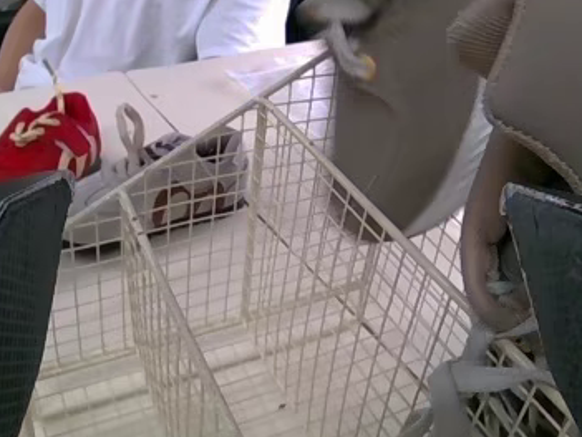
Q1. At what distance from the camera does the spot at 161,32 appear? Reply in plain English.
A1. About 99.9 centimetres from the camera.

Q2. How far from the camera would you say the spot at 62,427 is? Reply in plain English.
A2. Roughly 36.4 centimetres.

Q3. If I'm looking through this camera, how far away is the spot at 173,38? Reply in plain English.
A3. About 100.2 centimetres.

Q4. Is the spot at 551,300 more in the foreground than the spot at 43,47? Reply YES or NO.
A4. YES

